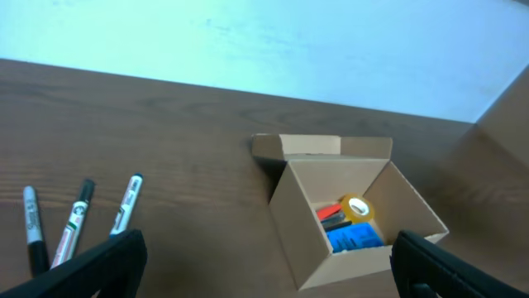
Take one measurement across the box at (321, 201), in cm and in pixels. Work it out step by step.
Actual span: about 21.1 cm
Edges: (273, 217), (402, 176)
Span in pixels = sqrt((402 - 273)^2 + (217 - 176)^2) = 135 px
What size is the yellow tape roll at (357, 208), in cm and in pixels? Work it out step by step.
Actual span: about 5.1 cm
Edges: (350, 194), (364, 221)
Span in pixels = sqrt((364 - 350)^2 + (221 - 194)^2) = 30 px
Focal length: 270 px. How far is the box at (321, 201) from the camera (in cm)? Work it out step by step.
Distance = focal length * actual span / span in pixels = 270 * 21.1 / 135 = 42.2 cm
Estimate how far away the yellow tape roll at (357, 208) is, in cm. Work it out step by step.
Distance = focal length * actual span / span in pixels = 270 * 5.1 / 30 = 45.9 cm
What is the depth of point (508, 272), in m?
0.460
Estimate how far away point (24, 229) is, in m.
0.303
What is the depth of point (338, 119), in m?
0.709
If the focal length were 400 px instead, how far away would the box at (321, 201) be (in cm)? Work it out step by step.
Distance = focal length * actual span / span in pixels = 400 * 21.1 / 135 = 62.5 cm
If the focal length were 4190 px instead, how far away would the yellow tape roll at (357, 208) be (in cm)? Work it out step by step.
Distance = focal length * actual span / span in pixels = 4190 * 5.1 / 30 = 712.3 cm
